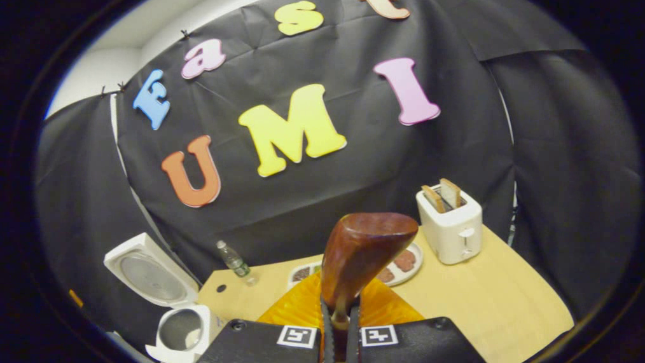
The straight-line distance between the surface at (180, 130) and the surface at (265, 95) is 435 mm.
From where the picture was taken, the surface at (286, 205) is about 790 mm away.
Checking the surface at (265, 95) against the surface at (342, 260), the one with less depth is the surface at (342, 260).
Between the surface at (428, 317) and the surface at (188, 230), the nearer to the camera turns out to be the surface at (428, 317).
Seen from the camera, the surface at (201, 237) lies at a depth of 848 mm.
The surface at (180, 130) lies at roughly 739 mm from the camera.
